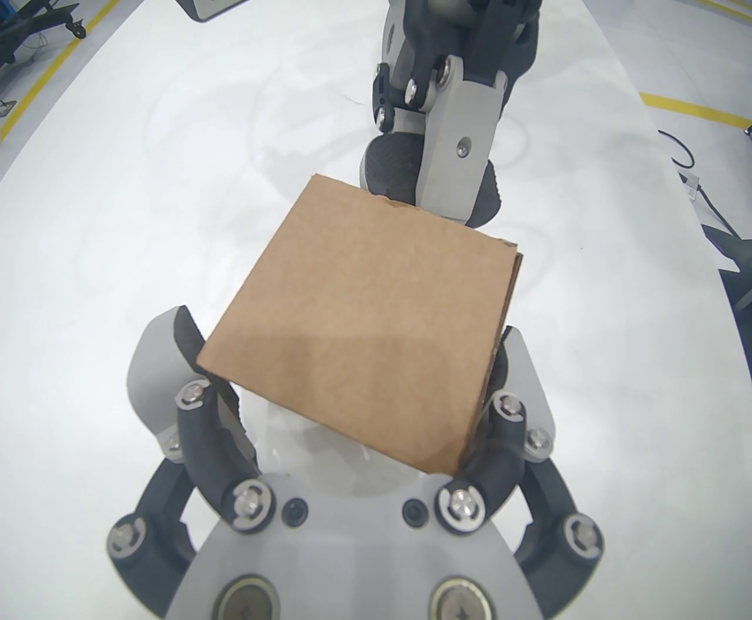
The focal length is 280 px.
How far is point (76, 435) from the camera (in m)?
0.145
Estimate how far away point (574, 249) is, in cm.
19.6
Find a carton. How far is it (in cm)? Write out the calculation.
Location: (363, 328)
Edge pixels: (252, 270), (490, 366)
Size in pixels = √((490 - 252)² + (366 - 270)²) = 257 px
Actual size ≈ 8.2 cm
Distance from the camera = focal length · actual size / size in pixels = 280 · 8.2 / 257 = 8.9 cm
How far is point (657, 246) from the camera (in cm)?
19.9
